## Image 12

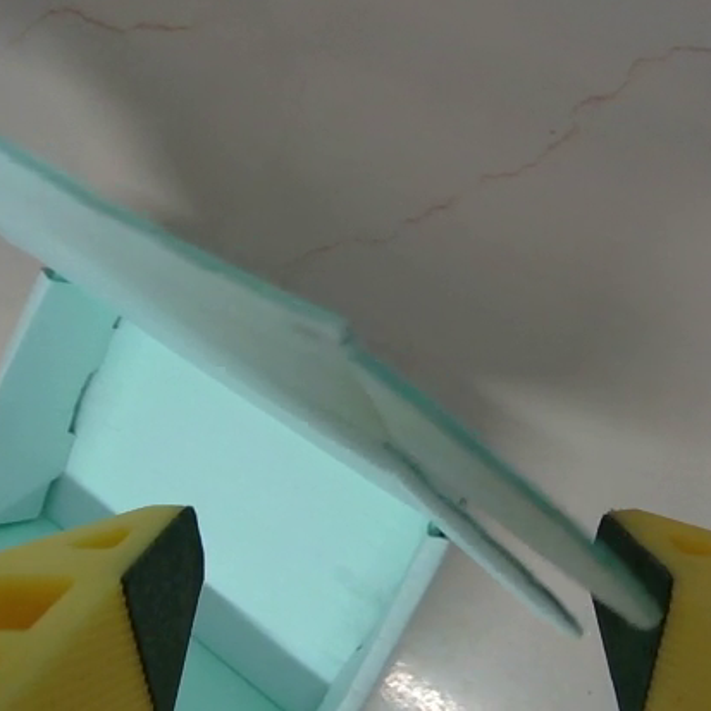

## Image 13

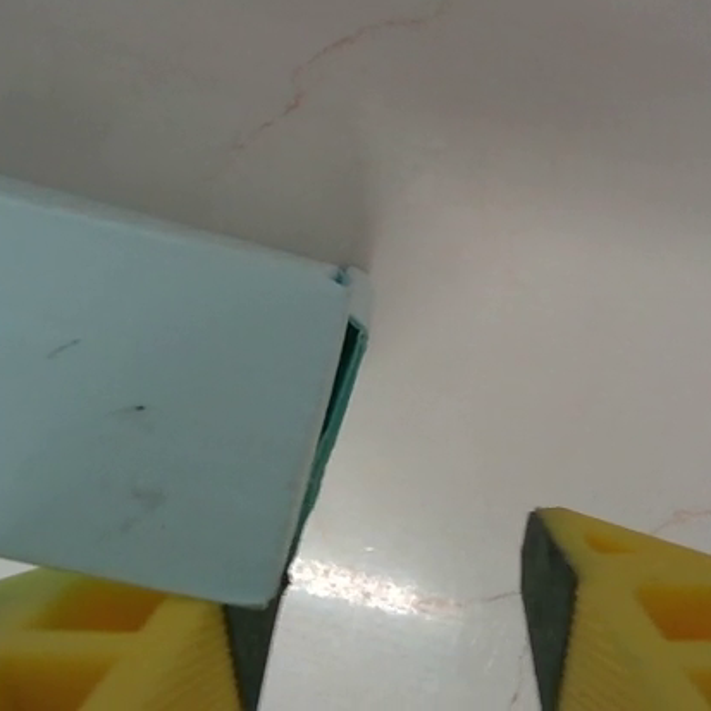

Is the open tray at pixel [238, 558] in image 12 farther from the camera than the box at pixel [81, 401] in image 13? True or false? True
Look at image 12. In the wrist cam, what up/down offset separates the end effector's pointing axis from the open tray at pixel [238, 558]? Down: 11.6 centimeters
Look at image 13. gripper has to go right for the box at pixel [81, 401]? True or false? False
